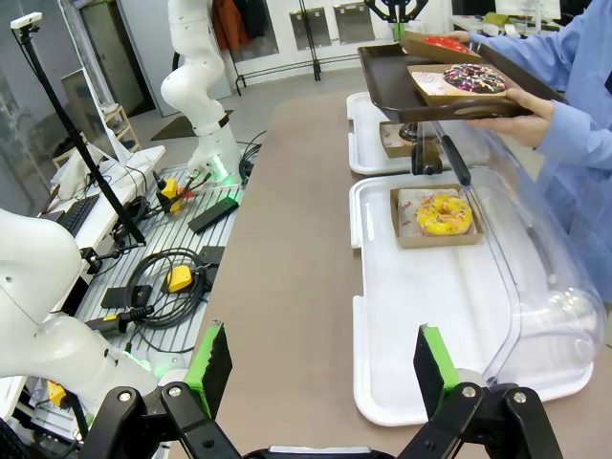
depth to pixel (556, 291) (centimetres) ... 24.3
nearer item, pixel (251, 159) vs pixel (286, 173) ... pixel (286, 173)
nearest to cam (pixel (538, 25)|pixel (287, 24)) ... pixel (538, 25)
